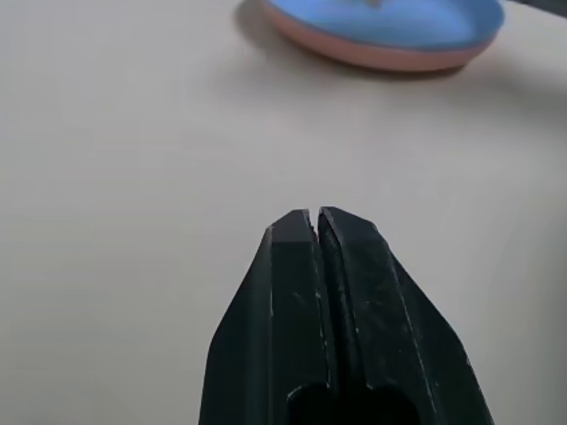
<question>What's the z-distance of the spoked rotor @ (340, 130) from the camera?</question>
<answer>Not in this picture</answer>
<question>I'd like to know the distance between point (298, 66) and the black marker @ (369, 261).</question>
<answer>Not in frame</answer>
